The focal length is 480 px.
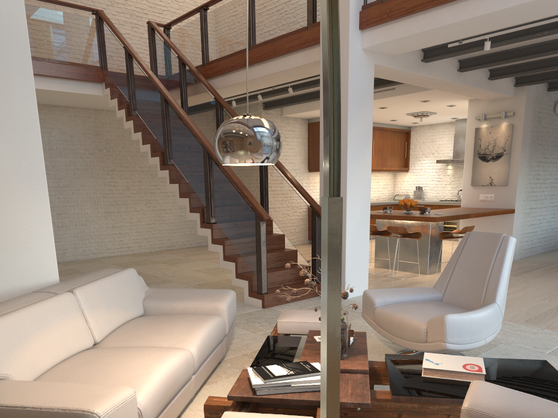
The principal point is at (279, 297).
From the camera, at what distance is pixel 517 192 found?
8.15 m

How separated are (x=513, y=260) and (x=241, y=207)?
17.9 feet

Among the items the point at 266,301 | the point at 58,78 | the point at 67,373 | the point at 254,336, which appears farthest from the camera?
the point at 58,78

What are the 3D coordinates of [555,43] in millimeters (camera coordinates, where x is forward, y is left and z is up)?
(5746, -3345, 3072)

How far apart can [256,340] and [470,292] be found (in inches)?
74.3

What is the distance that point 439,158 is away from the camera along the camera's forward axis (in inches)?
472

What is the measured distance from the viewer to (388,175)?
12.9 meters

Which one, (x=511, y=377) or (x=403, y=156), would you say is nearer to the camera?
(x=511, y=377)

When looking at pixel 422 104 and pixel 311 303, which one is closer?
pixel 311 303

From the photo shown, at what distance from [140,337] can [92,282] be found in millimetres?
536

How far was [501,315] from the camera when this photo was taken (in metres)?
3.57

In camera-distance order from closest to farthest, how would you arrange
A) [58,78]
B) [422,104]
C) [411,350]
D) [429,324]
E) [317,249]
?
[429,324], [411,350], [317,249], [58,78], [422,104]

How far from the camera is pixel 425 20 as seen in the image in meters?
4.72

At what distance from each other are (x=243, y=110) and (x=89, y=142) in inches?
128

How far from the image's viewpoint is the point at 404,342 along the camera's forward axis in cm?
356

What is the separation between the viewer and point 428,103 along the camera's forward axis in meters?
8.83

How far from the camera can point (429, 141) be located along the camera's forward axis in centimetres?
1212

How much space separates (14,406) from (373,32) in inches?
201

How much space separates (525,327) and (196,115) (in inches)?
224

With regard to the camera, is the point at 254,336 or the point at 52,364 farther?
the point at 254,336

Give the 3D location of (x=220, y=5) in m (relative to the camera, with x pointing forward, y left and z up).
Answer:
(10.23, 1.26, 6.30)

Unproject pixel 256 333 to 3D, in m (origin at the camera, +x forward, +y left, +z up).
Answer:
(4.58, 0.22, -0.35)

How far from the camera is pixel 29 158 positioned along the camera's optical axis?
11.0 ft
